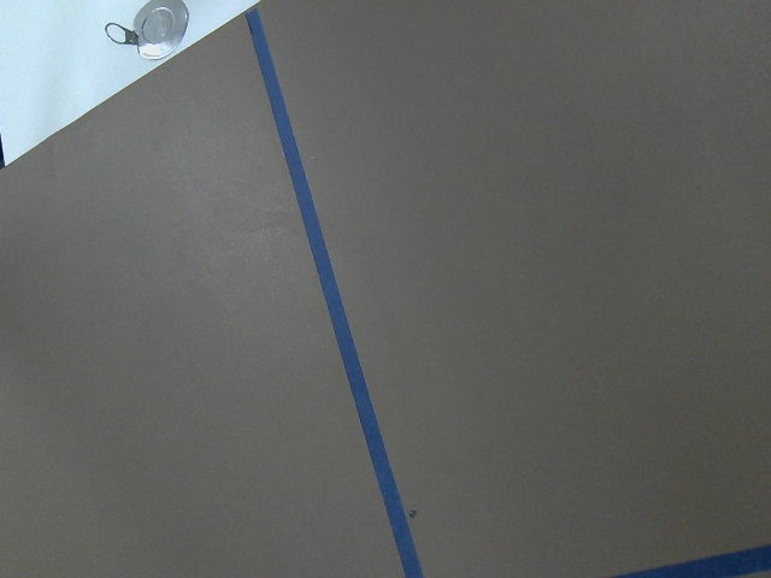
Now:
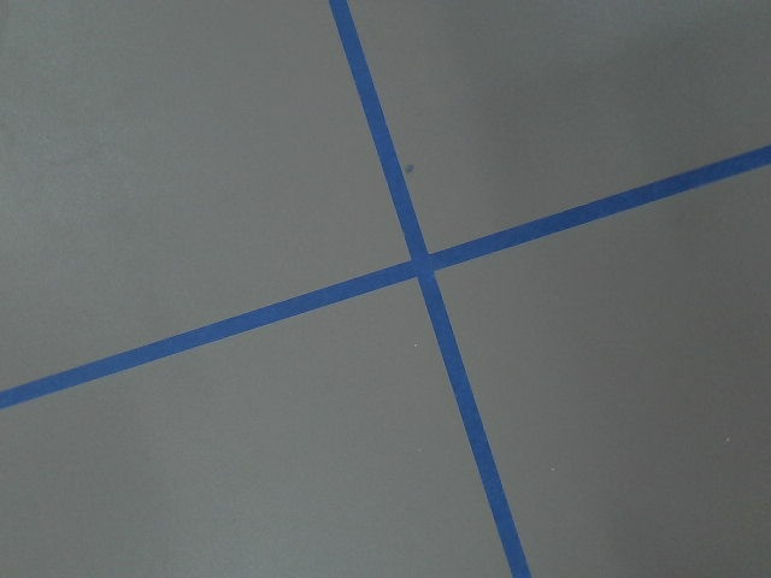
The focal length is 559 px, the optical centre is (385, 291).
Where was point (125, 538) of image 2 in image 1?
out of view
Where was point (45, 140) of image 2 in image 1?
[118, 450]
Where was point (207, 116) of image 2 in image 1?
[238, 438]
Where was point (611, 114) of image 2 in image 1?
[637, 465]
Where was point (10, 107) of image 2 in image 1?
[95, 419]
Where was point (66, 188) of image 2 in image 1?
[132, 494]
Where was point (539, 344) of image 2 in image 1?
out of view
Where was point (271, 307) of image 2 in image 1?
out of view
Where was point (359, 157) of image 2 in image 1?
[368, 490]
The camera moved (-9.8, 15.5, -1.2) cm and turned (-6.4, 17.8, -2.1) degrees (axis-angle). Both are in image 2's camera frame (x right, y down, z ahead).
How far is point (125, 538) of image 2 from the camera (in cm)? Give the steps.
Match in image 1: out of view, so can't triangulate
Estimated depth ~ 33.7 cm
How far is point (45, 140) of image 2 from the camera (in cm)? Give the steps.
Match in image 1: (118, 450)
Lens distortion: small
With the camera's turn undone = (118, 450) rotated by (6.4, -17.8, 2.1) degrees = (-136, 398)
Parallax in y = 398 - 140 = 258 px
Pixels from centre = 398 - 291 = 107 px
Depth = (focal length * move down - pixels from centre * move ahead) / parallax = (559 * 15.5 - 107 * (-1.2)) / 258 = (8664.5 - (-128.4)) / 258 = 8792.9 / 258 = 34.1 cm
